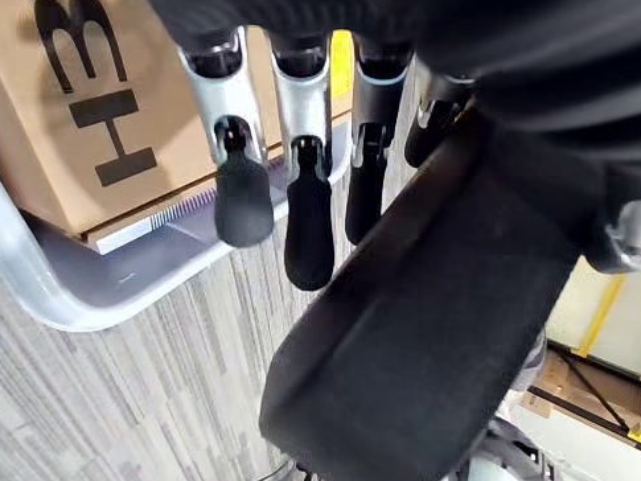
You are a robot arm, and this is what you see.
Input: Can you see whether the spot at [586, 216] or the spot at [200, 294] is farther from the camera?
Output: spot at [200, 294]
Input: Distance, the spot at [492, 294] to the spot at [183, 123]? (in meters) Roughly is fine. Digits only.
Output: 0.27
Input: For this image, is the camera closer to the spot at [183, 123] or not, when compared with the spot at [512, 229]?
Output: No
Input: Estimate depth: the spot at [333, 430]. (in meters) Roughly is fine. Digits only.
Output: 0.08
Input: The spot at [492, 294] closer than the spot at [181, 304]?
Output: Yes
Input: how far is the spot at [333, 430] from the spot at [200, 294] in real life
(in meters) Roughly is fine. Digits only.
Output: 1.09
Input: Work out how far the spot at [181, 304] is from the spot at [586, 216]. (in meters) Roughly is fine. Digits only.
Output: 1.09
